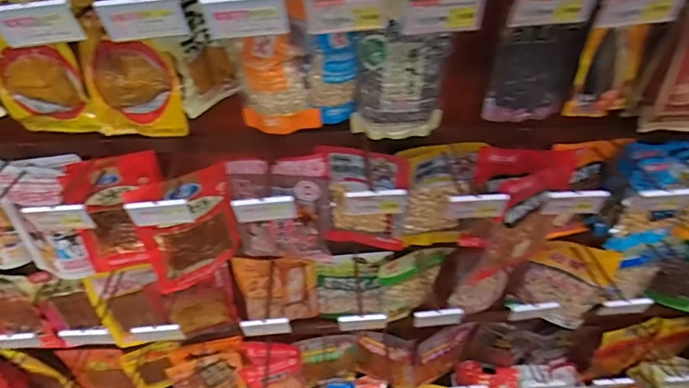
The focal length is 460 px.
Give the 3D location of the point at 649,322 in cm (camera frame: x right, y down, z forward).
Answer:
(87.2, 36.8, 131.4)

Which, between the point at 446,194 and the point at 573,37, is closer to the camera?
the point at 573,37

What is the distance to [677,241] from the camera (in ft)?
3.471

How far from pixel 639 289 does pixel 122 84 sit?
1.249m

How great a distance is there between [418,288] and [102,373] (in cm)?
89.8

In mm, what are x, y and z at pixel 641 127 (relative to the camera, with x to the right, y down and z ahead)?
(544, -121, 841)

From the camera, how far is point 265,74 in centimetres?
67.3

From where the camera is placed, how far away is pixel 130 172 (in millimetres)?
801

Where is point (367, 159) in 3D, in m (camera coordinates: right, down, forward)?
(0.040, -0.060, 0.809)

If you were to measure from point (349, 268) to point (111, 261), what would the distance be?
1.548 feet

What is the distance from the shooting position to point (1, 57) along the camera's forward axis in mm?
656

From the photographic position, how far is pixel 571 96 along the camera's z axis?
0.776m

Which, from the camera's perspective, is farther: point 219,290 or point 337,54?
point 219,290

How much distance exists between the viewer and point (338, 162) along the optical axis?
837 millimetres

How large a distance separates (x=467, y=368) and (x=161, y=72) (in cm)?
116.9

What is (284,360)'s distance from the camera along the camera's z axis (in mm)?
1179

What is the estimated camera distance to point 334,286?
1060 millimetres

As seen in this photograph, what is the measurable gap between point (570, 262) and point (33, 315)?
4.056ft

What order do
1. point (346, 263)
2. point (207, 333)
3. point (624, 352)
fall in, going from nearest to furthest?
1. point (346, 263)
2. point (207, 333)
3. point (624, 352)

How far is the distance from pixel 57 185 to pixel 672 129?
1.096m

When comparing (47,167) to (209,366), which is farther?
(209,366)

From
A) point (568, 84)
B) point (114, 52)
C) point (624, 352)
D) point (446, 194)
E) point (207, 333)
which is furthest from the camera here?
point (624, 352)

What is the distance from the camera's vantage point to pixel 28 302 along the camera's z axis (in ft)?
3.329
